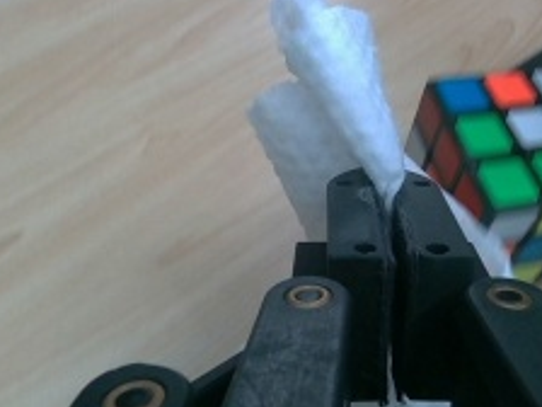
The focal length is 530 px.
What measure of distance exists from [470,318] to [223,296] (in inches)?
6.14

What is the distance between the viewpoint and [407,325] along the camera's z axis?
7.6cm

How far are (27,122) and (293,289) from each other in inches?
9.76

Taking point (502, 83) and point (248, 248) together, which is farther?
point (248, 248)

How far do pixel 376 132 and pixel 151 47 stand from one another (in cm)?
24.5

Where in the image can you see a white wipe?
(330,61)

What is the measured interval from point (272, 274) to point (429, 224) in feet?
0.464

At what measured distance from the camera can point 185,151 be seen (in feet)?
0.862

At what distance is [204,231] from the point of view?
0.235 meters

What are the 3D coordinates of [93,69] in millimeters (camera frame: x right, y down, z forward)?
(-97, -75, 303)

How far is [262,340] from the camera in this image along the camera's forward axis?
0.209 feet

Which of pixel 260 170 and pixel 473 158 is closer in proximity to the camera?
pixel 473 158

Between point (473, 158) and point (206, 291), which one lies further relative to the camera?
point (206, 291)

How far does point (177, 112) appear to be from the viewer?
27.9 centimetres

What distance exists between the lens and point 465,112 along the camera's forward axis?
16.3cm

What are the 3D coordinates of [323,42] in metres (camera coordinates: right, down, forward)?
(0.010, -0.030, 0.097)

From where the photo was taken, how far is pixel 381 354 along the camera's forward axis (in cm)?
7.8

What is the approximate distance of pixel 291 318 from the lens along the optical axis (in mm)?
67
